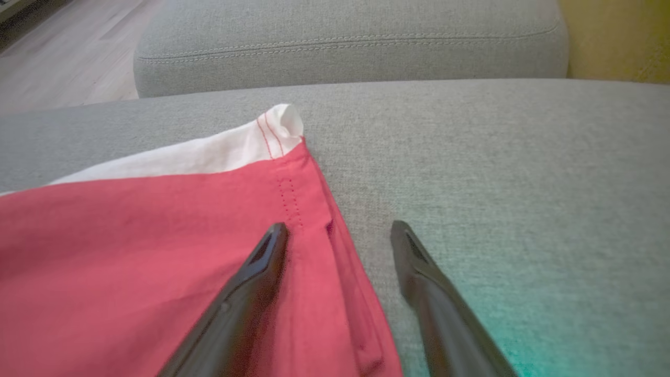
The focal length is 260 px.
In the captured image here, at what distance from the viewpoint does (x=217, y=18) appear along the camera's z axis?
0.961ft

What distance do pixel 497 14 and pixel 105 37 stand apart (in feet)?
5.92

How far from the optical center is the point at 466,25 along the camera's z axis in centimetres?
24.9

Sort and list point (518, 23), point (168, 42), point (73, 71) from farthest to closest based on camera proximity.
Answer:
point (73, 71) → point (168, 42) → point (518, 23)

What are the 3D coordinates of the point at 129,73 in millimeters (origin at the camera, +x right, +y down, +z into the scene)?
(-825, -545, 995)

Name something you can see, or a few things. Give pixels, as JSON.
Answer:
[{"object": "stitched hem", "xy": [286, 202]}]

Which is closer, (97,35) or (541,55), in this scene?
(541,55)

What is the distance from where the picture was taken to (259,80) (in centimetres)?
29.6

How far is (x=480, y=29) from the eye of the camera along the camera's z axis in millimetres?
249

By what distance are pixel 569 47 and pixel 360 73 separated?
0.744 ft

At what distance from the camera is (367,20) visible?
261mm

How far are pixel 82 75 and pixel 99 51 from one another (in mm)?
195

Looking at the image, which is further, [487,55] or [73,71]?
[73,71]

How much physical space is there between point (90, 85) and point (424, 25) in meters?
1.35

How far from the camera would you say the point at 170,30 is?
1.008 ft

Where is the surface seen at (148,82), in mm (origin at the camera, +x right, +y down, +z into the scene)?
(-240, -163, 324)

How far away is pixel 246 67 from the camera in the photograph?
11.47 inches

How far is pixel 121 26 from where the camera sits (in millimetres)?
1283
